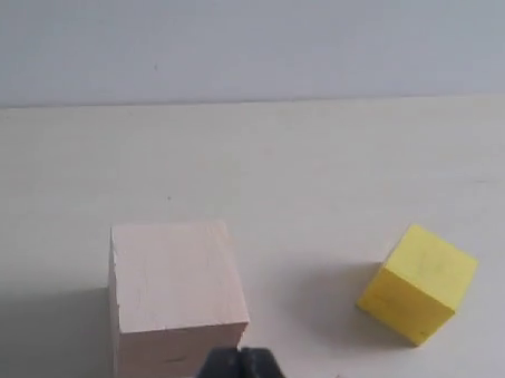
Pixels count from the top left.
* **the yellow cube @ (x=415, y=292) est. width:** 6.0cm
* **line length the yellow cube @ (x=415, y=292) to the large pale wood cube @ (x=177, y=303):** 18.5cm
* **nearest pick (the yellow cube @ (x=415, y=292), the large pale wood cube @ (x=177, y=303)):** The large pale wood cube
